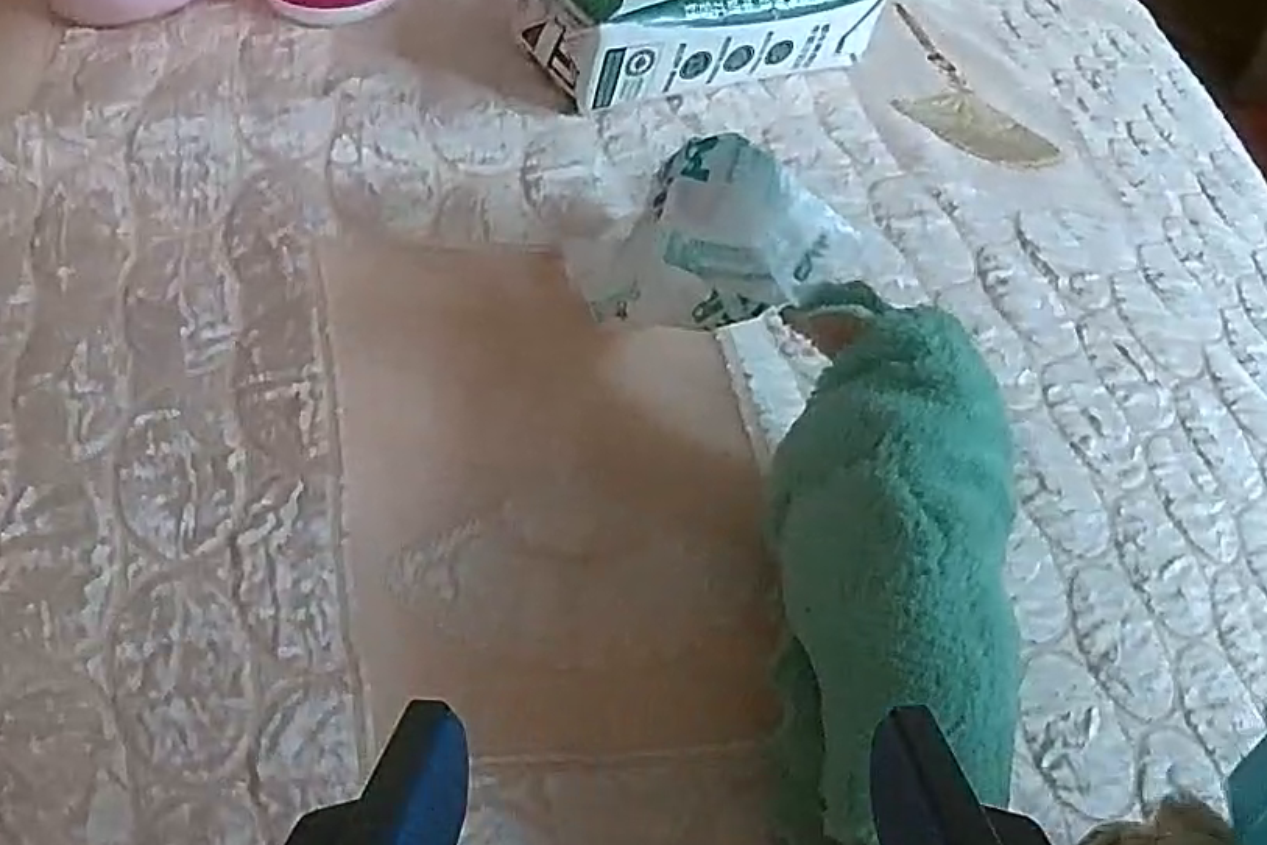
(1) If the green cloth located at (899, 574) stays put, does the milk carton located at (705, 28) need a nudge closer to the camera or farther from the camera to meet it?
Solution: closer
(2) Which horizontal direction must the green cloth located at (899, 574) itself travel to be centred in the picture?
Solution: left
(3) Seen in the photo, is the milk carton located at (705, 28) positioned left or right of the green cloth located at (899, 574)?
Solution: left
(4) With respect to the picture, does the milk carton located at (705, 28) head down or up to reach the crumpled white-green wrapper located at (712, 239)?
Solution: down
